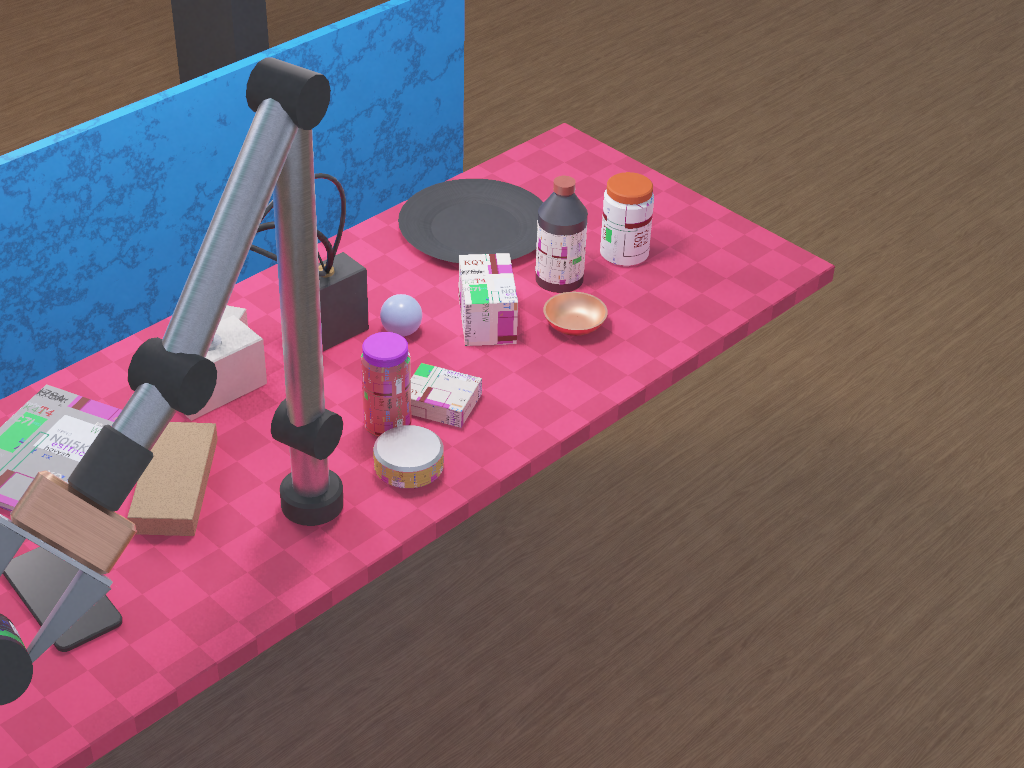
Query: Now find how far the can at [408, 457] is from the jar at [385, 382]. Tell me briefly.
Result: ~0.3 feet
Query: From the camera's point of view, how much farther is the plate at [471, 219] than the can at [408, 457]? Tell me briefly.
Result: Just about 1.5 feet.
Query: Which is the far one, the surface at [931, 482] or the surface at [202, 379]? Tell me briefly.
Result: The surface at [931, 482] is further away.
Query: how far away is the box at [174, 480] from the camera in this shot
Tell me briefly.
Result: Its depth is about 6.4 feet.
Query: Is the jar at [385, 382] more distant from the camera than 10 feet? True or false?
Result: False.
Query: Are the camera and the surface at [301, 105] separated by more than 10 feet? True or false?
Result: False.
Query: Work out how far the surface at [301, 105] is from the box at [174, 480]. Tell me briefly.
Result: Just about 1.8 feet.
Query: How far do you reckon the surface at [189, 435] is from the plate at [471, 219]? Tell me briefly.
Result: Around 2.0 feet, point to point.
